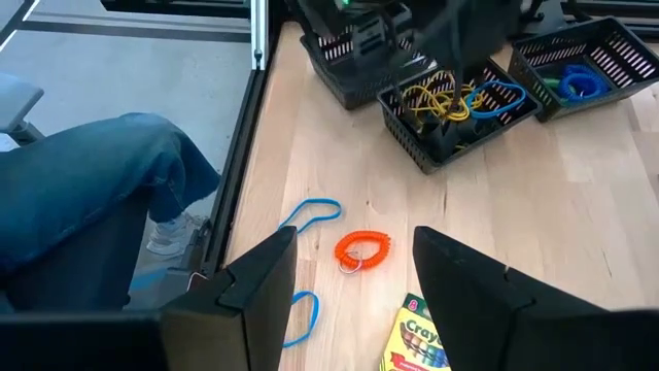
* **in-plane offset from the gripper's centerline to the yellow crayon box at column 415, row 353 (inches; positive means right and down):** (2.7, 7.7)
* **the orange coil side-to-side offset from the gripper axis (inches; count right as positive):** 0.9
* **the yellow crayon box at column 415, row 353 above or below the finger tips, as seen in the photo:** below
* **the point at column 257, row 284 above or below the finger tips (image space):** below
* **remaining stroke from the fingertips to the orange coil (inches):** 8.7
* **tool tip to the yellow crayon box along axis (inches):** 5.2
